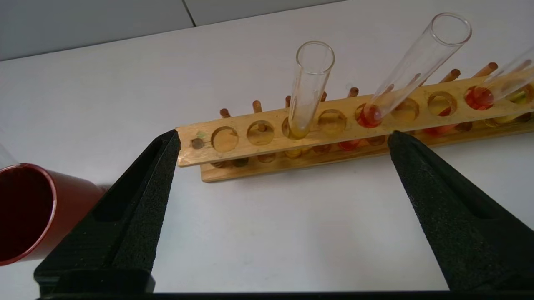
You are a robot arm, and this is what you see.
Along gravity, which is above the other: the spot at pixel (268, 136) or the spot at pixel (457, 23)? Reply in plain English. Of the spot at pixel (268, 136) and the spot at pixel (457, 23), the spot at pixel (457, 23) is higher.
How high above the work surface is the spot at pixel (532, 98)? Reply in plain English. The spot at pixel (532, 98) is 8.5 centimetres above the work surface.
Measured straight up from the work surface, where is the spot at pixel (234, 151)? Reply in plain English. Measured up from the work surface, the spot at pixel (234, 151) is at 8.7 centimetres.
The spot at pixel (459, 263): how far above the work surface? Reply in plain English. Relative to the work surface, the height of the spot at pixel (459, 263) is 20.8 centimetres.
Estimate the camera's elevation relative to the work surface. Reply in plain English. The camera is 29.7 centimetres above the work surface.
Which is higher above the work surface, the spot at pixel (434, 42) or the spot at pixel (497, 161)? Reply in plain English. Of the spot at pixel (434, 42) and the spot at pixel (497, 161), the spot at pixel (434, 42) is higher.
